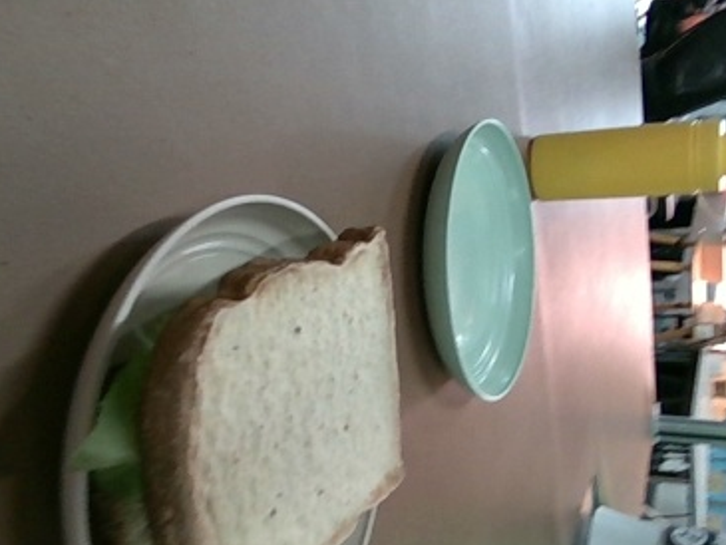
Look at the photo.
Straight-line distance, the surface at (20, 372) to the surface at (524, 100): 59.5 centimetres.
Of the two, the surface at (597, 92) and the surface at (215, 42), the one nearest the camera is the surface at (215, 42).
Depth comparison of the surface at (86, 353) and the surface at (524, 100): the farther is the surface at (524, 100).
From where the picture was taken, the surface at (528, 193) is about 64.0 centimetres away.
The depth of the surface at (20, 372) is 22.8 centimetres.
